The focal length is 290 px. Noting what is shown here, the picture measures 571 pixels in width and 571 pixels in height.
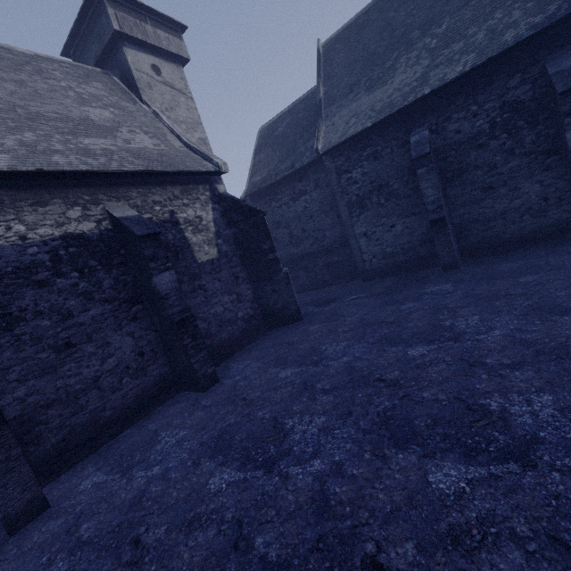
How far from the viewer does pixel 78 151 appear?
8242 mm

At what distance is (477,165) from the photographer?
11.2m

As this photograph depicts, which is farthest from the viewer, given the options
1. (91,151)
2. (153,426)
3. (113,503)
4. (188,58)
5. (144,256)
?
(188,58)

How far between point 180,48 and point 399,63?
10.6 metres

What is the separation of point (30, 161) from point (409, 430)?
9966mm

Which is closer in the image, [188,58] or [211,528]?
[211,528]

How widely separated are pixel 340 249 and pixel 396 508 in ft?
46.1

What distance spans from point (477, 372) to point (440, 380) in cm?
63

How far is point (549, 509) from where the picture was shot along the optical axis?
2.71m

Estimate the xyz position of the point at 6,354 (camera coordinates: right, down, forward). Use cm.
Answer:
(-606, 150, 620)

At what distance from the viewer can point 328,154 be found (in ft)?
47.1

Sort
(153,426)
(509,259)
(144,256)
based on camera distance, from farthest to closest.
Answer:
(509,259) > (144,256) > (153,426)

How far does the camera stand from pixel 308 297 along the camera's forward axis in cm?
1662

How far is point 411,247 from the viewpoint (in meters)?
13.5

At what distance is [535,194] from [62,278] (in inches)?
610

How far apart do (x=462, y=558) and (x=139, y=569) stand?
3.73 metres

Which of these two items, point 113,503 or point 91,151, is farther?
point 91,151

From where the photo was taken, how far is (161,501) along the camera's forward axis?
4.59 m

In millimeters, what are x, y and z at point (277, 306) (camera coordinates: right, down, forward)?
(-362, 896, 12195)

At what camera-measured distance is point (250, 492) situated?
416cm

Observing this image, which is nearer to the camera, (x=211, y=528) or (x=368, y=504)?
(x=368, y=504)

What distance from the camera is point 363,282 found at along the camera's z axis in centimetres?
1538

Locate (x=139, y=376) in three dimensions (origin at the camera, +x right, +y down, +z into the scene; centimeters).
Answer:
(-416, 258, 815)
